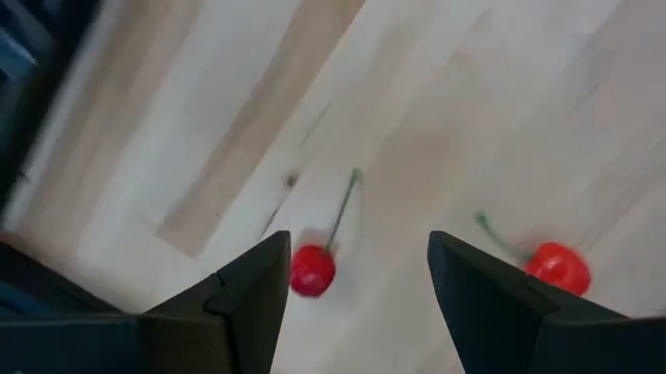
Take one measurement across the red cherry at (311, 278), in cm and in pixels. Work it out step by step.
Physical size: about 2.4 cm
Edges: (310, 297), (315, 245)
Size in pixels = sqrt((315 - 310)^2 + (297 - 245)^2) = 52 px
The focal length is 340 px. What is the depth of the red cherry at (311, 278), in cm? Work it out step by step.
Distance = focal length * physical size / size in pixels = 340 * 2.4 / 52 = 15.7 cm
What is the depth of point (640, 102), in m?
0.145
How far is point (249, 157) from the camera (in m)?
0.157
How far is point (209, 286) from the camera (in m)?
0.068
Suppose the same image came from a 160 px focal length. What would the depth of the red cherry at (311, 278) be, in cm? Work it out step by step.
Distance = focal length * physical size / size in pixels = 160 * 2.4 / 52 = 7.4 cm
